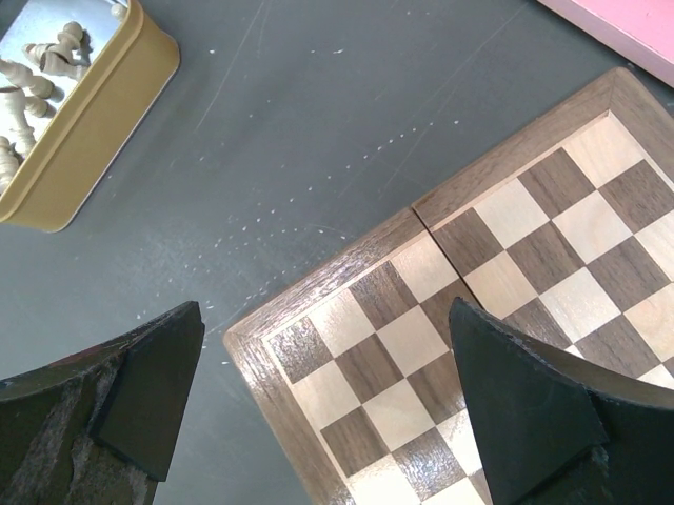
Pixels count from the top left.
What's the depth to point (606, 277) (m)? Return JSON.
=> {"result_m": 0.220}
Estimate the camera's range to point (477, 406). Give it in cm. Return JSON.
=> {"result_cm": 12.2}
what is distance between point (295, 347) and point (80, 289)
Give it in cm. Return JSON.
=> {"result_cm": 18.4}
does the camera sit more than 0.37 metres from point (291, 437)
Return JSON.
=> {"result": false}
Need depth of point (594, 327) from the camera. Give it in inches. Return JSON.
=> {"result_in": 8.6}
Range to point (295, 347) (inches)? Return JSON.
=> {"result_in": 9.8}
